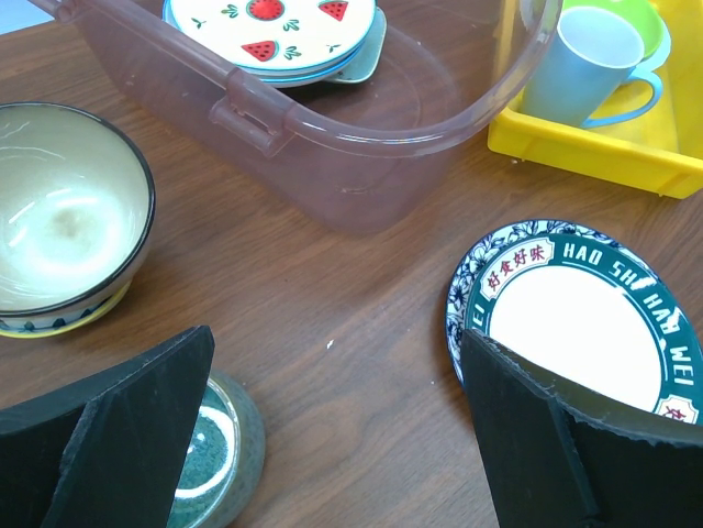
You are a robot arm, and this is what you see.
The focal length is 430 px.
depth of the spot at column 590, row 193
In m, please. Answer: approximately 0.445 metres
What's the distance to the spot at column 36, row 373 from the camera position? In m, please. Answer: approximately 0.318 metres
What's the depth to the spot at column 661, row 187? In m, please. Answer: approximately 0.436 metres
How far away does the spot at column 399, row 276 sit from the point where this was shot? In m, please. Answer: approximately 0.382 metres
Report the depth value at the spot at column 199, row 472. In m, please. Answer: approximately 0.231 metres
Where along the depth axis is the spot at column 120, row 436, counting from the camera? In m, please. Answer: approximately 0.089 metres
